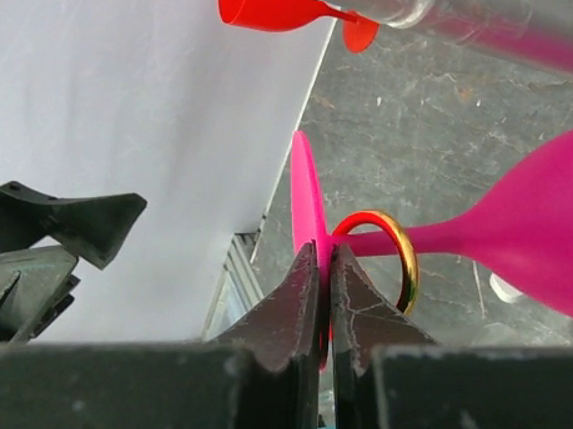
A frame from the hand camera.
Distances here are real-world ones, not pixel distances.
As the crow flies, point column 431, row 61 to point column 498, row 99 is 97mm.
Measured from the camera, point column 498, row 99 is 396mm away.
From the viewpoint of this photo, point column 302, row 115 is 697mm away.
